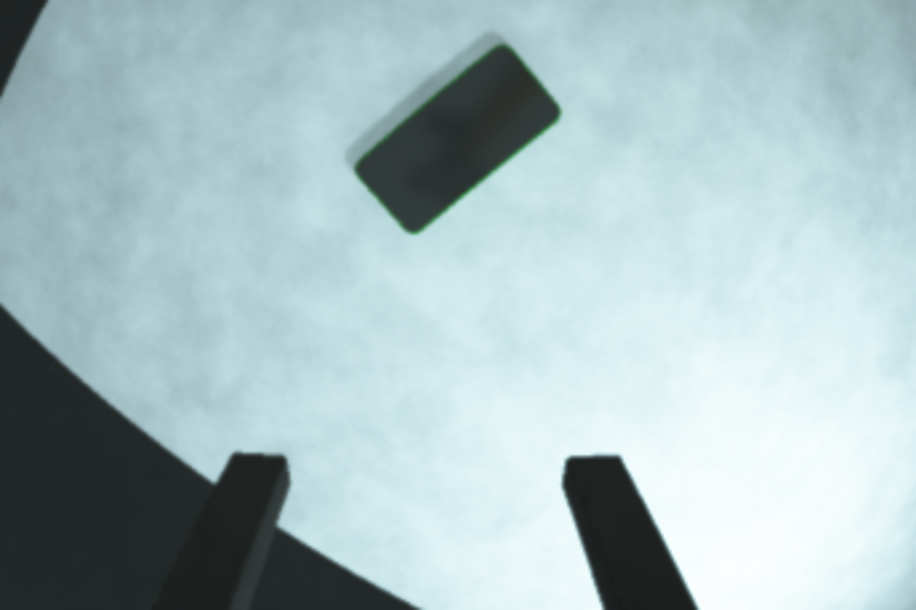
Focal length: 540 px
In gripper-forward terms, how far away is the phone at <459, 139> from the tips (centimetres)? About 27.6 centimetres.
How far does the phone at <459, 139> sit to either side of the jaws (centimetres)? 2.2 centimetres right.
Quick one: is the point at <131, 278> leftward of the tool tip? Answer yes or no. Yes.
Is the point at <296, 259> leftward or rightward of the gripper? Left.
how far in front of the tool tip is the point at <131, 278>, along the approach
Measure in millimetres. About 296 millimetres.
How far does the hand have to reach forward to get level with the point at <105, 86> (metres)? About 0.295 metres.
